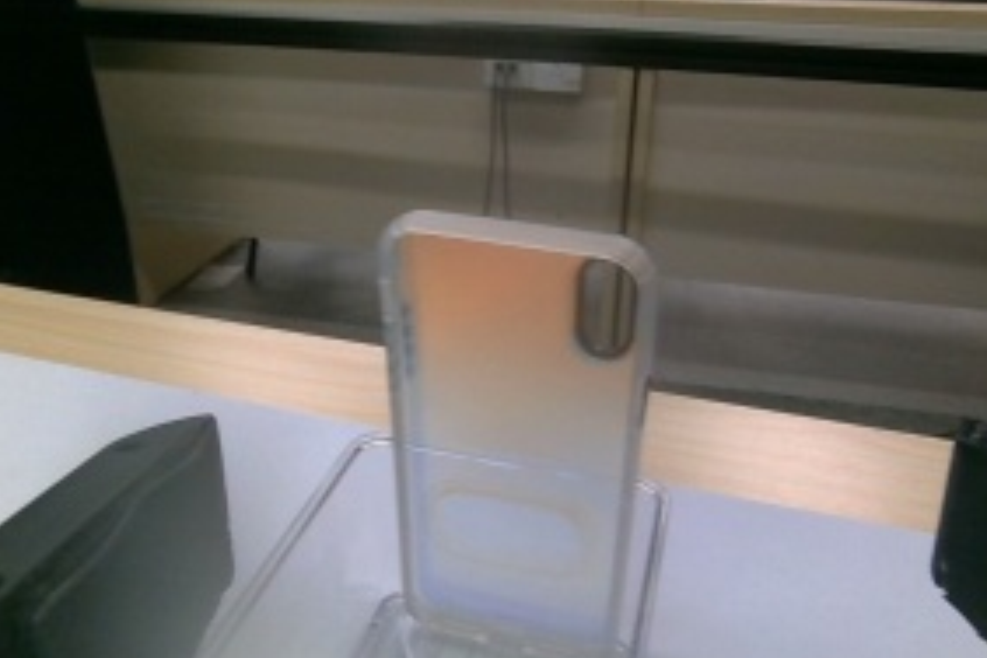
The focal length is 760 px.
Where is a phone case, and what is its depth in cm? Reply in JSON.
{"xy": [516, 299], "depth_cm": 19.8}
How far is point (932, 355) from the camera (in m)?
1.73
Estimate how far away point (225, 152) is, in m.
1.53
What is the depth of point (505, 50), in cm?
95.8
